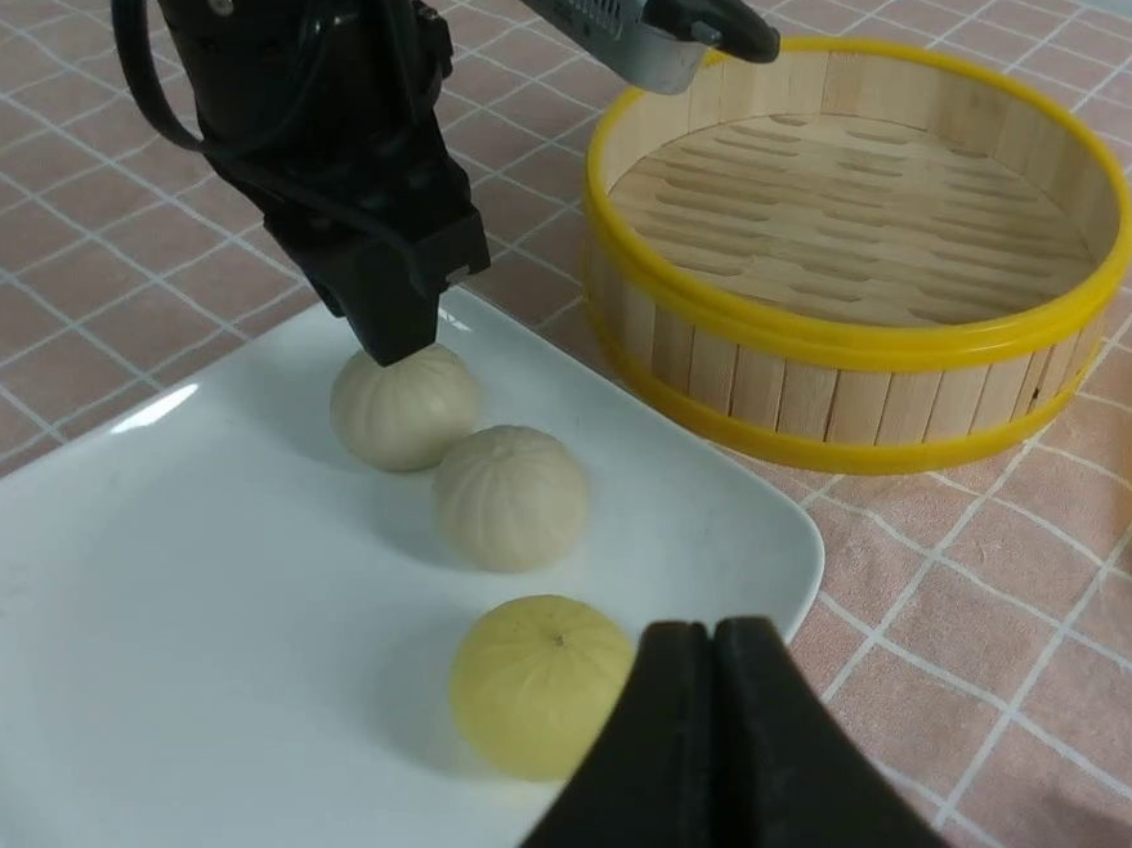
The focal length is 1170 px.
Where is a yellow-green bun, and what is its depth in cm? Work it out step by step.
Location: (540, 682)
Edge pixels: (488, 763), (578, 601)
Size in the image = √((578 - 488)² + (763 - 601)²) = 185 px
Physical size ≈ 5.3 cm
Depth = focal length × physical size / size in the image = 1170 × 5.3 / 185 = 33.5 cm
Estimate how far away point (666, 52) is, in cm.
30.6
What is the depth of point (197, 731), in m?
0.354
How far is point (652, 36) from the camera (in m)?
0.303
